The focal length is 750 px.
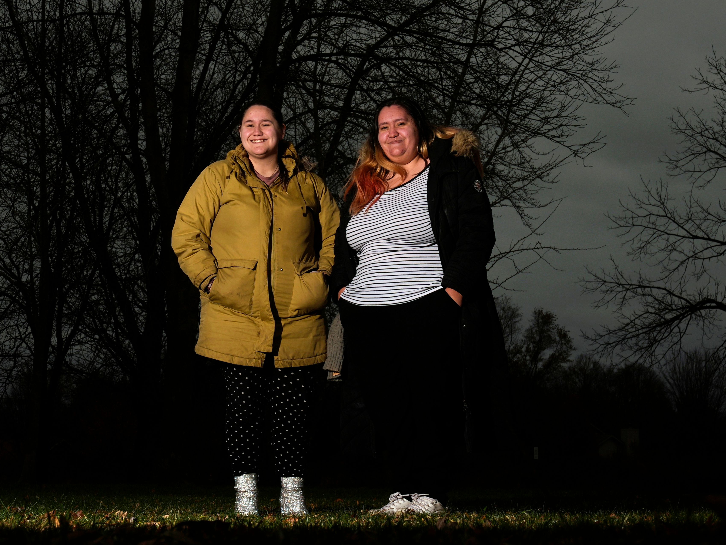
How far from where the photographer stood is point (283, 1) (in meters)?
10.7

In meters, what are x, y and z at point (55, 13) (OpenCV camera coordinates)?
(-4.82, -4.06, 11.74)

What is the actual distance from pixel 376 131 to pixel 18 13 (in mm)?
9518

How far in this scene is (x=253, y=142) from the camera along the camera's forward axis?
171 inches

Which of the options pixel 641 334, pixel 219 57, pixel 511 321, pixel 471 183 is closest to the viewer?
pixel 471 183

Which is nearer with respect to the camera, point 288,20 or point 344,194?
point 344,194

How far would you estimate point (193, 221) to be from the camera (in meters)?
4.35

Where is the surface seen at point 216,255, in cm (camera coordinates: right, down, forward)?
(-85, -10, 435)

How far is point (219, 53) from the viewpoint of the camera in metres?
12.1

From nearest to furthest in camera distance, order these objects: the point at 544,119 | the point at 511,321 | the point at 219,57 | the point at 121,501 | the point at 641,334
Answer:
the point at 121,501
the point at 544,119
the point at 219,57
the point at 641,334
the point at 511,321

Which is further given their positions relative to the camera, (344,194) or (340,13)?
(340,13)

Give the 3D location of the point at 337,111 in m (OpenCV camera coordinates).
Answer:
(-0.38, -2.45, 11.41)

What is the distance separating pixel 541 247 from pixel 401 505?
751cm

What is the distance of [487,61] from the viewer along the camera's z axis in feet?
34.4

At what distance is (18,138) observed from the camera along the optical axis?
12185mm

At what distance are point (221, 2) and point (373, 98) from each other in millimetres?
3018

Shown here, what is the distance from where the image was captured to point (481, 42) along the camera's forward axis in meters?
10.3

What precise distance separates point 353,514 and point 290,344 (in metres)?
0.98

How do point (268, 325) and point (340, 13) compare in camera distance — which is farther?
point (340, 13)

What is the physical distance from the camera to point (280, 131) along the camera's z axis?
14.6 ft

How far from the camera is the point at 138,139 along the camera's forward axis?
12376 mm

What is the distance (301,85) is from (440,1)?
7.58 feet

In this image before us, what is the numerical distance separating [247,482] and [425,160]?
6.92ft
